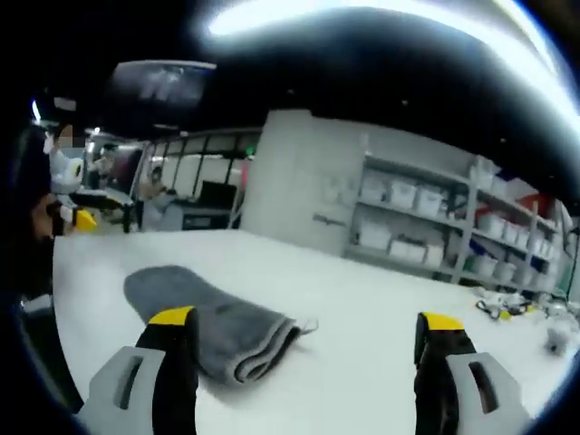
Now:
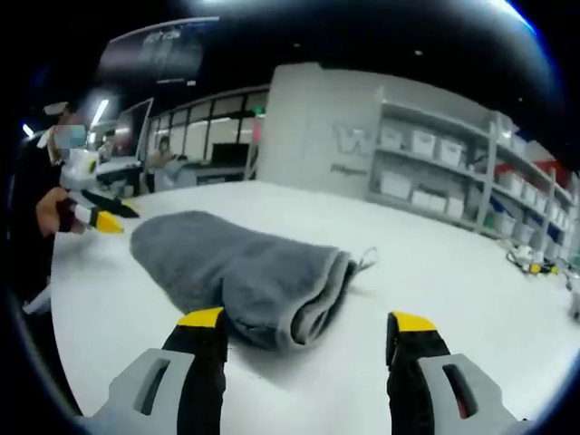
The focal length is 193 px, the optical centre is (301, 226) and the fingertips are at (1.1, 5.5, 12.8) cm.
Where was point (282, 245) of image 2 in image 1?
[243, 308]
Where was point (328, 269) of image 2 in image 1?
[272, 333]
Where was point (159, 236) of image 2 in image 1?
[147, 285]
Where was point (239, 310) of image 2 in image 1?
[204, 354]
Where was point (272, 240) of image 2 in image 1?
[236, 303]
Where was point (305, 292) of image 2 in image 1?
[252, 348]
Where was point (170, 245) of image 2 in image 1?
[156, 295]
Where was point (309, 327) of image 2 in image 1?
[247, 372]
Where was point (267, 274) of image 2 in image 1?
[227, 330]
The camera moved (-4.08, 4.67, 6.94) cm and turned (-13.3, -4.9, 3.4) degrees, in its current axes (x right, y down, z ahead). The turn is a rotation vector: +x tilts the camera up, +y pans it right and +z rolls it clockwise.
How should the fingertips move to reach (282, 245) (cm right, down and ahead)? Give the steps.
Match in image 1: (243, 308)
Lens distortion: too large to triangulate
Depth ≈ 26.6 cm
Right of the camera = (x - centre x) × depth / focal length = (282 - 301) × 26.6 / 193 = -2.6 cm
Down from the camera = (y - centre y) × depth / focal length = (245 - 226) × 26.6 / 193 = 2.6 cm
Offset = (right, down, depth) - fingertips = (-2.6, 2.6, 26.6) - (1.1, 5.5, 12.8) = (-3.7, -2.9, 13.8) cm
Would closing now pinch that exact spot? no
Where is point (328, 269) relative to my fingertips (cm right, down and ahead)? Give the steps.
Match in image 1: (272, 333)
Lens distortion: too large to triangulate
Depth ≈ 20.3 cm
Right of the camera ≈ 2.9 cm
Down from the camera ≈ 4.7 cm
Offset = (right, down, depth) - fingertips = (2.9, 4.7, 20.3) - (1.1, 5.5, 12.8) = (1.8, -0.8, 7.5) cm
Would closing now pinch that exact spot? no
